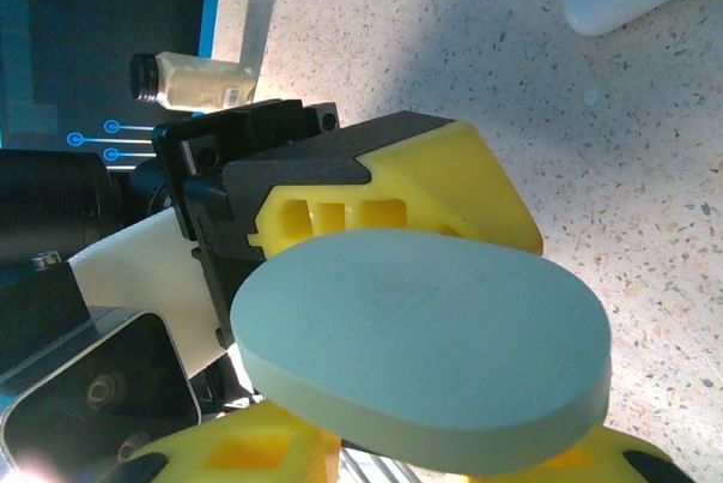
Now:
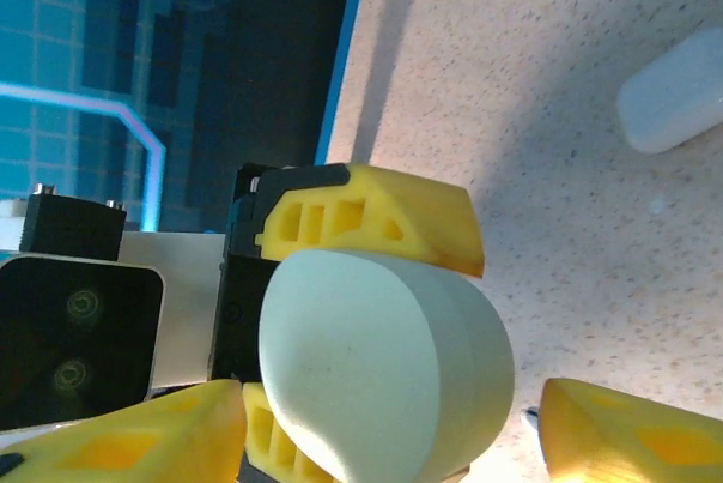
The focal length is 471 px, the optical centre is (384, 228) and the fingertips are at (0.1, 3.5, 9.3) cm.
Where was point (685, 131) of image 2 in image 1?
[632, 9]
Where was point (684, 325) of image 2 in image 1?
[609, 221]
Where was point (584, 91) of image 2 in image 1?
out of view
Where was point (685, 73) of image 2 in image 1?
out of view
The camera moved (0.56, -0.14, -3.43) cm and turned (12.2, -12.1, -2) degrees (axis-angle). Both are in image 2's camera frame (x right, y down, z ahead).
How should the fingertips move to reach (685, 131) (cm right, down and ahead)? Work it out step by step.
Match in image 1: (632, 9)
Lens distortion: small
With the camera's turn undone = (632, 9) rotated by (-12.2, 12.1, 2) degrees = (758, 110)
Parallax in x = 758 − 685 = 73 px
Pixels from centre = 758 − 384 = 374 px
Depth = (focal length × move right − pixels from centre × move ahead) ÷ parallax = (471 × 0.56 − 374 × (-3.43)) ÷ 73 = (263.76 − (-1282.82)) ÷ 73 = 1546.58 ÷ 73 = 21.2 cm
Right of the camera ≈ 13.8 cm
Down from the camera ≈ -4.4 cm
From the fingertips = (right, down, depth) − fingertips = (13.8, -4.4, 21.2) − (0.1, 3.5, 9.3) = (13.7, -7.9, 11.9) cm
If I closed now, would that point be between the fingertips? no
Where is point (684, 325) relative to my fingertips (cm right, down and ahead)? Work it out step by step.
Match in image 1: (609, 221)
Lens distortion: small
With the camera's turn undone = (609, 221) rotated by (-12.2, 12.1, 2) degrees = (753, 340)
Parallax in x = 753 − 684 = 69 px
Pixels from centre = 753 − 384 = 369 px
Depth = (focal length × move right − pixels from centre × move ahead) ÷ parallax = (471 × 0.56 − 369 × (-3.43)) ÷ 69 = (263.76 − (-1265.67)) ÷ 69 = 1529.43 ÷ 69 = 22.2 cm
Right of the camera ≈ 14.3 cm
Down from the camera ≈ 4.6 cm
From the fingertips = (right, down, depth) − fingertips = (14.3, 4.6, 22.2) − (0.1, 3.5, 9.3) = (14.2, 1.1, 12.9) cm
If I closed now, would that point be between the fingertips? no
